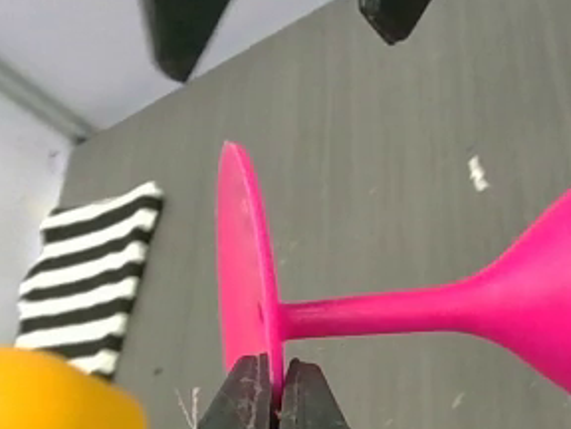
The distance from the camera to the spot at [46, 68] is 978 mm.
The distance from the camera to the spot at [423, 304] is 162 mm.
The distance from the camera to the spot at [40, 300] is 862 mm.
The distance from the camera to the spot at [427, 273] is 551 mm.
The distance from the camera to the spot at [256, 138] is 767 mm.
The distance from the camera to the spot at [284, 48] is 811 mm.
